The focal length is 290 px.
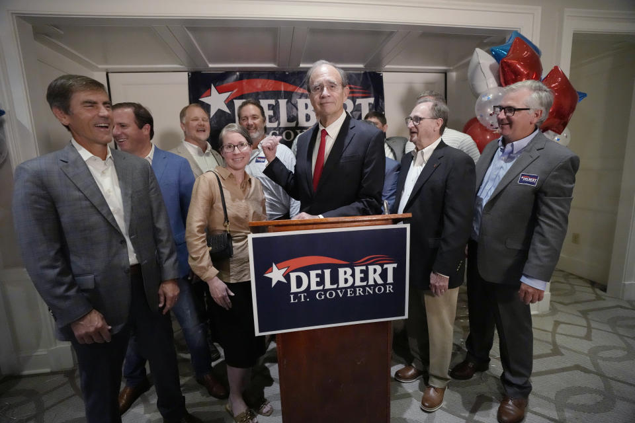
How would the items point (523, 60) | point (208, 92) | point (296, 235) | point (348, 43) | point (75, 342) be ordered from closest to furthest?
point (296, 235) → point (75, 342) → point (523, 60) → point (348, 43) → point (208, 92)

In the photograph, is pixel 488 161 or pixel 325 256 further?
pixel 488 161

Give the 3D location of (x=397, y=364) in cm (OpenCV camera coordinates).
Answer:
(61, 117, 223)

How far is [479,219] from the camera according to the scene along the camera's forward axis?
1793mm

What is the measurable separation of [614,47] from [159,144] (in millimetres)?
5382

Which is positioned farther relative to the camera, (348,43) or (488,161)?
(348,43)

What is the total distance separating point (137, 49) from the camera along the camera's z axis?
9.80 ft

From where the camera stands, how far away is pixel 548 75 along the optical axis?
2.33m

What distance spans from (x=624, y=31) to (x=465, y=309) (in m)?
3.02

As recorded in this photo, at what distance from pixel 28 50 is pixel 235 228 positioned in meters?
2.19

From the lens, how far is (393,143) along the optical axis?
306cm

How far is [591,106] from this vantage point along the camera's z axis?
3.58m

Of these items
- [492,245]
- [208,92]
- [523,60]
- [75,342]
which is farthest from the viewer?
[208,92]

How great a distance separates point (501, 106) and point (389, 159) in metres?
0.90

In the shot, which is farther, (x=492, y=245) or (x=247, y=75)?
(x=247, y=75)

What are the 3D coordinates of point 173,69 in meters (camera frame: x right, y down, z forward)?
(-1.74, -1.71, 3.53)

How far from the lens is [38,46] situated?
264cm

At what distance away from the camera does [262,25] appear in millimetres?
2422

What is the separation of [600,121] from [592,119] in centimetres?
9

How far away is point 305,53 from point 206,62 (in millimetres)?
1152

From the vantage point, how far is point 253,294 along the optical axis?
1.04m

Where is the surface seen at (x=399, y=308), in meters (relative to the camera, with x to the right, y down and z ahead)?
(0.32, 0.39, 1.16)

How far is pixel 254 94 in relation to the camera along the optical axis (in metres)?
3.69
